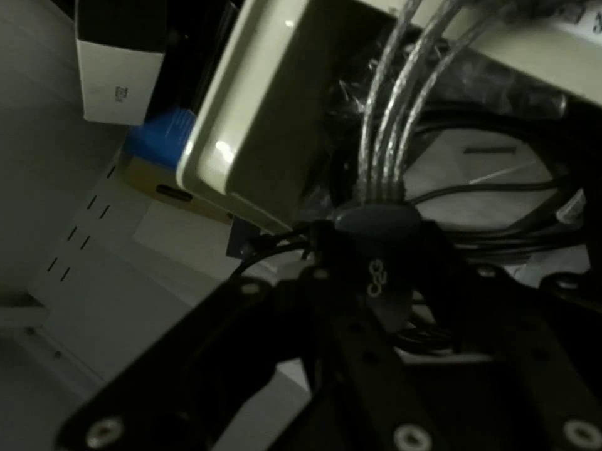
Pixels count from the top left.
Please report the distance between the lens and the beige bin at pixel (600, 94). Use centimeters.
about 14.5cm
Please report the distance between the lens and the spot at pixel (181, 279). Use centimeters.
about 49.7cm
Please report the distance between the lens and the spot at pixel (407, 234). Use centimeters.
about 15.1cm
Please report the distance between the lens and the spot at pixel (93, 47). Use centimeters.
about 29.0cm
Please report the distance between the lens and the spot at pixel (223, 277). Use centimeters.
about 48.2cm
